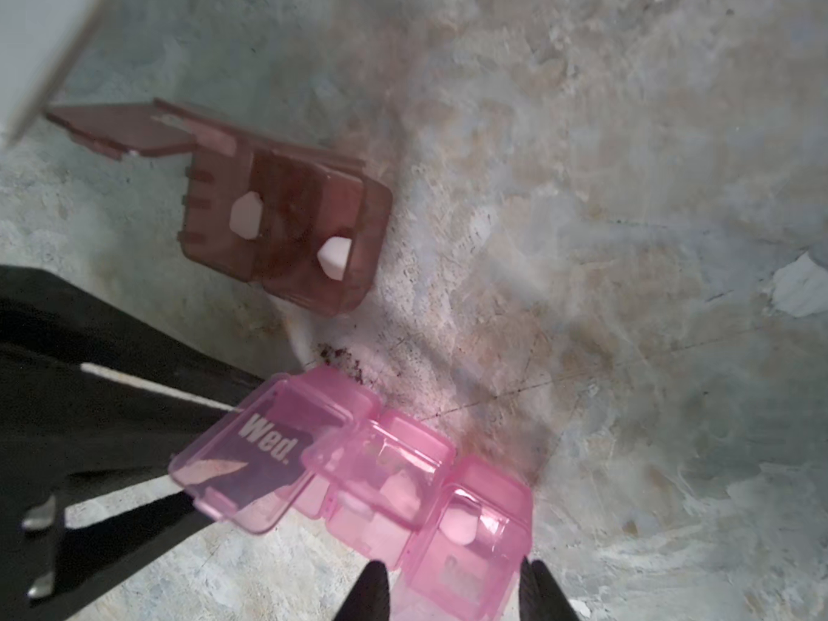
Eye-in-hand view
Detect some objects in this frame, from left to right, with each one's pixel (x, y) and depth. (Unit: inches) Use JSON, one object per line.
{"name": "white pill", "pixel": [246, 213], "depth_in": 4.6}
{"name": "brown pill box", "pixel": [308, 226], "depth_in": 5.1}
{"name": "white pill", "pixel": [333, 255], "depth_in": 5.0}

